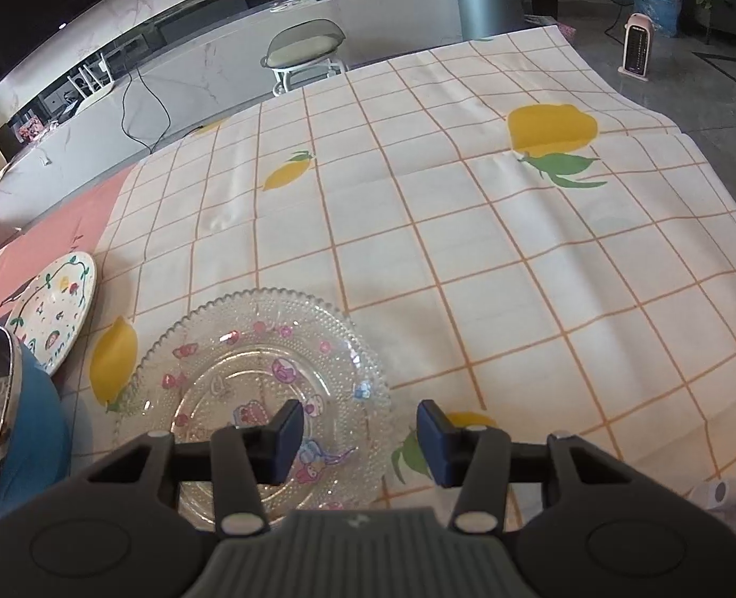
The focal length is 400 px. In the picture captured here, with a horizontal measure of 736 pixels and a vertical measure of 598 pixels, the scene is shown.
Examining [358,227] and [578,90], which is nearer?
[358,227]

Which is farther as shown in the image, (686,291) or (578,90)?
(578,90)

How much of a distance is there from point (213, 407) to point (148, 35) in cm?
180.8

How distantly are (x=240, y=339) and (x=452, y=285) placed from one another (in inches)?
4.65

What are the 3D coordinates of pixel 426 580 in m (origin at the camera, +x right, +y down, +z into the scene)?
(0.008, 0.037, 0.042)

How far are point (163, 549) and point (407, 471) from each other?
0.126 meters

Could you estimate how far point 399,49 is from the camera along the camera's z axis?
1.351m

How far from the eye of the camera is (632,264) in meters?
0.186

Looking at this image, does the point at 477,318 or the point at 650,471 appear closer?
the point at 650,471

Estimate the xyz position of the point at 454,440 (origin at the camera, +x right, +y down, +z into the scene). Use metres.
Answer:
(0.022, 0.035, 0.093)

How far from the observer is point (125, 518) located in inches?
1.91

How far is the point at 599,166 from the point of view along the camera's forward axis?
9.22 inches

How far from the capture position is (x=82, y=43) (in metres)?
1.126

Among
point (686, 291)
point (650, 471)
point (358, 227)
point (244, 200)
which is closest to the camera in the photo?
point (650, 471)

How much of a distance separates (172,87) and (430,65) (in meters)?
1.338

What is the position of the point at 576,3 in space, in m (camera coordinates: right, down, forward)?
(1.081, -1.542, 1.426)

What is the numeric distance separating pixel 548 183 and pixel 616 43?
178.1 centimetres

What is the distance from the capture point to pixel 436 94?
0.325 m

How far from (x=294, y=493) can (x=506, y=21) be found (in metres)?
1.524

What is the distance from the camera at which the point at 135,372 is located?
0.706ft

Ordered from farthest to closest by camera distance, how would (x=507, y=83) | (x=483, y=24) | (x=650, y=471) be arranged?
(x=483, y=24)
(x=507, y=83)
(x=650, y=471)

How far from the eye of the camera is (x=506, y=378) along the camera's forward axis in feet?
0.556

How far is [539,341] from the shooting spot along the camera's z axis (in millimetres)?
175
